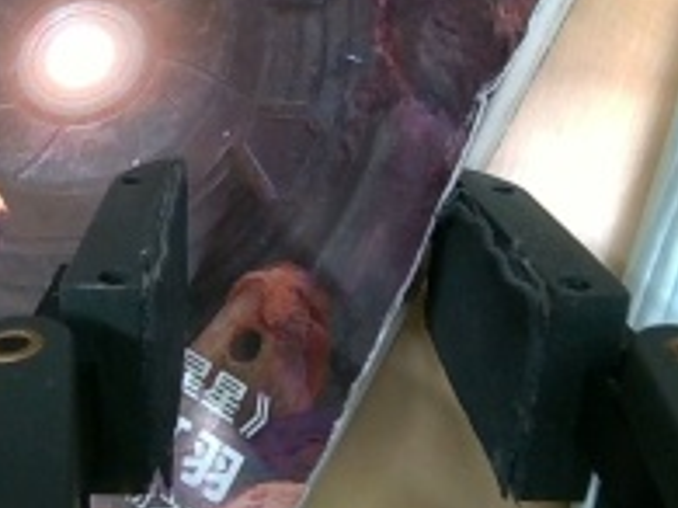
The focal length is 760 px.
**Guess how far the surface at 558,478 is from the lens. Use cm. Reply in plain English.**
The camera is 7.8 centimetres from the surface at 558,478.

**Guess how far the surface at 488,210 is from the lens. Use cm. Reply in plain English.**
The camera is 8.6 centimetres from the surface at 488,210.

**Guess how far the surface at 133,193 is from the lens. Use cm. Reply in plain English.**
The camera is 8.6 centimetres from the surface at 133,193.

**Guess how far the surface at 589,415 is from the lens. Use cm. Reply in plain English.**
The camera is 7.5 centimetres from the surface at 589,415.

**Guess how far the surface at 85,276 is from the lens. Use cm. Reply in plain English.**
The camera is 7.0 centimetres from the surface at 85,276.

